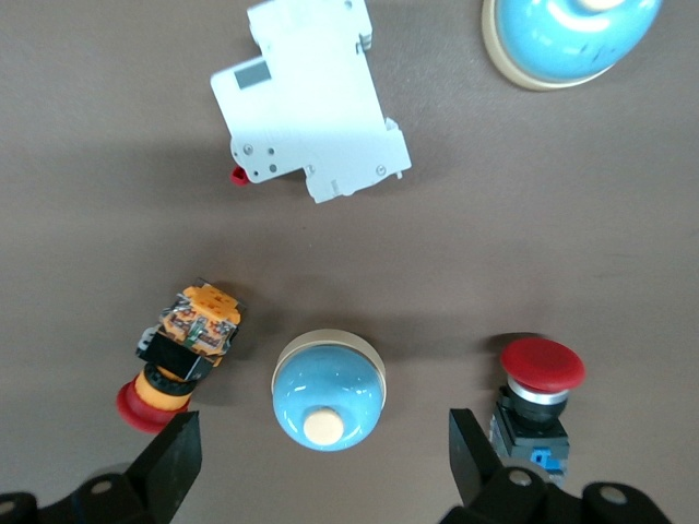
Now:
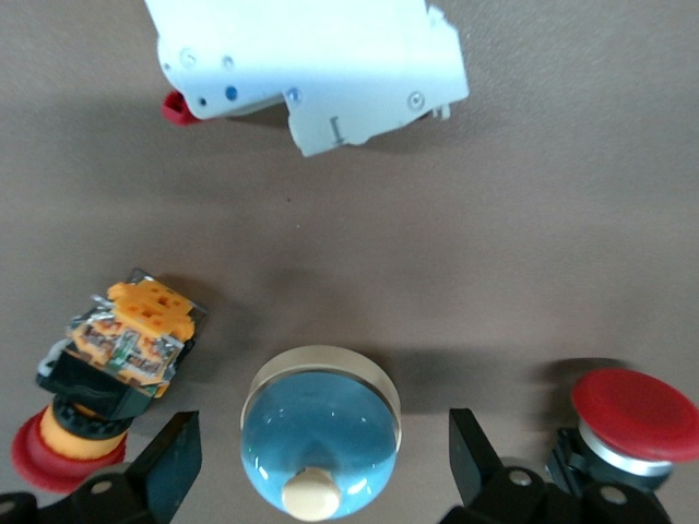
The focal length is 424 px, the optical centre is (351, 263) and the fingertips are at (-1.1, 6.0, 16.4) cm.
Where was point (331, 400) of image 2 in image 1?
[336, 365]
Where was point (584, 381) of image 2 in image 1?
[509, 346]
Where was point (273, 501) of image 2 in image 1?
[297, 436]
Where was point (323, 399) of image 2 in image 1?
[330, 364]
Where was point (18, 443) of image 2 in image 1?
[120, 399]
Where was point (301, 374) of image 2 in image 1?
[314, 348]
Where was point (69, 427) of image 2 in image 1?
[157, 386]
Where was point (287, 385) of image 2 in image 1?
[305, 355]
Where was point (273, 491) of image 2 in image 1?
[297, 426]
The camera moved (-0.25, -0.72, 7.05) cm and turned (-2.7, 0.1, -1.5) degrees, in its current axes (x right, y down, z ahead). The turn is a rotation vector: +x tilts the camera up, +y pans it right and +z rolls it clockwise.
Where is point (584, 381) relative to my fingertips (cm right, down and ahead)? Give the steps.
In image 1: (509, 346)
Lens distortion: small
Without the rotation = (509, 346) rotated by (2.7, -0.1, 1.5) degrees = (505, 329)
Parallax in x = 505 − 584 = -79 px
Pixels from centre = 505 − 351 = 154 px
Depth = (focal length × move right − pixels from centre × move ahead) / parallax = (424 × (-0.25) − 154 × 7.05) / (-79) = (-106 − 1085.7) / (-79) = -1191.7 / (-79) = 15.1 cm
Right of the camera = (x − centre x) × depth / focal length = (584 − 351) × 15.1 / 424 = 8.3 cm
Down from the camera = (y − centre y) × depth / focal length = (381 − 263) × 15.1 / 424 = 4.2 cm
Offset = (right, down, depth) − fingertips = (8.3, 4.2, 15.1) − (-1.1, 6.0, 16.4) = (9.4, -1.8, -1.3) cm
Between the fingers? no
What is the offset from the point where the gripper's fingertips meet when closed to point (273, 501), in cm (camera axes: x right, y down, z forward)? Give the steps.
In image 1: (297, 436)
Lens distortion: small
Without the rotation = (297, 436) rotated by (2.7, -0.1, 1.5) degrees = (293, 412)
Parallax in y = 412 − 501 = -89 px
Pixels from centre = 412 − 263 = 149 px
Depth = (focal length × move down − pixels from centre × move ahead) / parallax = (424 × (-0.72) − 149 × 7.05) / (-89) = (-305.28 − 1050.45) / (-89) = -1355.73 / (-89) = 15.2 cm
Right of the camera = (x − centre x) × depth / focal length = (273 − 351) × 15.2 / 424 = -2.8 cm
Down from the camera = (y − centre y) × depth / focal length = (501 − 263) × 15.2 / 424 = 8.5 cm
Offset = (right, down, depth) − fingertips = (-2.8, 8.5, 15.2) − (-1.1, 6.0, 16.4) = (-1.7, 2.5, -1.2) cm
Between the fingers? no
